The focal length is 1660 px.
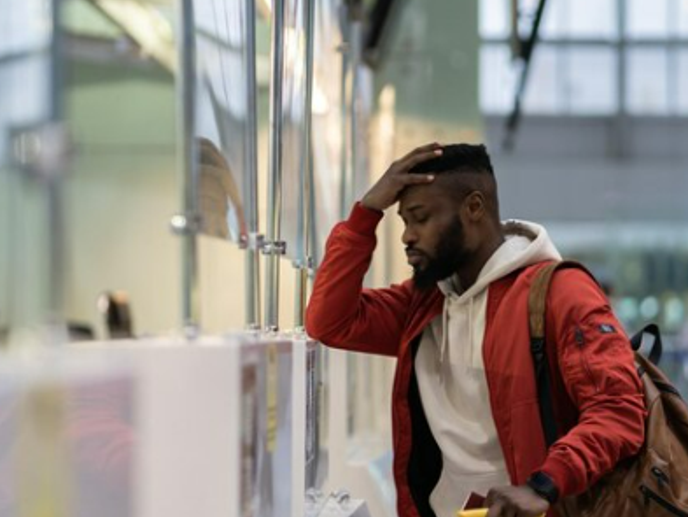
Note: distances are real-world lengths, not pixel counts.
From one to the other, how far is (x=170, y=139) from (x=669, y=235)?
28.2 metres

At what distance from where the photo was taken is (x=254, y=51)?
393cm

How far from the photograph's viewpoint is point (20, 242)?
7.64ft

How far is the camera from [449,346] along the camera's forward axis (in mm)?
4011

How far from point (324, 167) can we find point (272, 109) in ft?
8.31

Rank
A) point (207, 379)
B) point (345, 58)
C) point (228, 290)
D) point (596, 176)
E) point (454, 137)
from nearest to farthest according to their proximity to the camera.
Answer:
point (207, 379) < point (228, 290) < point (345, 58) < point (454, 137) < point (596, 176)

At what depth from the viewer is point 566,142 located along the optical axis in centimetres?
3211

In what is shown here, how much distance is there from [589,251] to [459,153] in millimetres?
26704

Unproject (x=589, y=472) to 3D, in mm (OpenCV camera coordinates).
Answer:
(511, 445, 3462)

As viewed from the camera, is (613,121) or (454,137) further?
(613,121)

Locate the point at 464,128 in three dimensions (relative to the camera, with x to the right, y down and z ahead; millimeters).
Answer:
(821, -880, 11271)

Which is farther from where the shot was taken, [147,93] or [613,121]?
[613,121]

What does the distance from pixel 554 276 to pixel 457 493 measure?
581 mm

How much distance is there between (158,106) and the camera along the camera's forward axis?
306 cm

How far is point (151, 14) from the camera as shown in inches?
121

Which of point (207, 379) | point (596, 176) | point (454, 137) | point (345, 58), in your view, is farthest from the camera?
point (596, 176)

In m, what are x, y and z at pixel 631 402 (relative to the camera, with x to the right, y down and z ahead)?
(0.62, 0.31, 3.57)

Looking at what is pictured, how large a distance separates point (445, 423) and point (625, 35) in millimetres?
28584

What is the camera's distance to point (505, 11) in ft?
106

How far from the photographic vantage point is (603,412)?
354cm

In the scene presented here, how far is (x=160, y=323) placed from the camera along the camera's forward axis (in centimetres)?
308

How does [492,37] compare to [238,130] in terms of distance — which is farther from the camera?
[492,37]

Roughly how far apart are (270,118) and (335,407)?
2062mm
